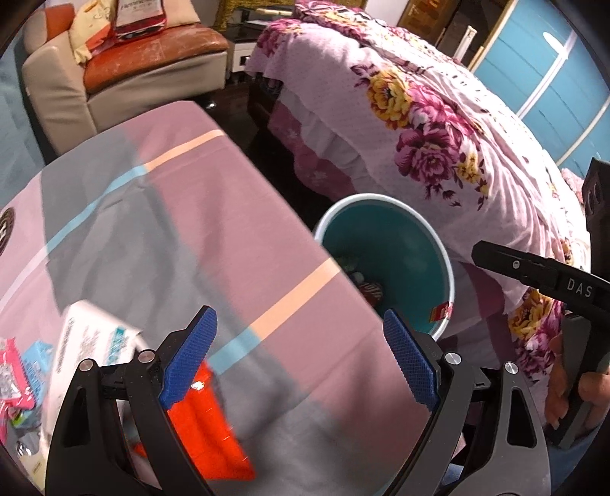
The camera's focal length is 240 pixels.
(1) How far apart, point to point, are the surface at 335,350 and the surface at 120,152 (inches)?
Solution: About 12.9 in
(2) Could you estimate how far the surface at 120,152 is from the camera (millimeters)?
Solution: About 213 mm
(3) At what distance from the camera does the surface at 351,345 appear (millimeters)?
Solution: About 184 mm
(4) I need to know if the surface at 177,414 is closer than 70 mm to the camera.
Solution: Nope
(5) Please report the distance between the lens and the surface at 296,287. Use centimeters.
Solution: About 19.6 cm
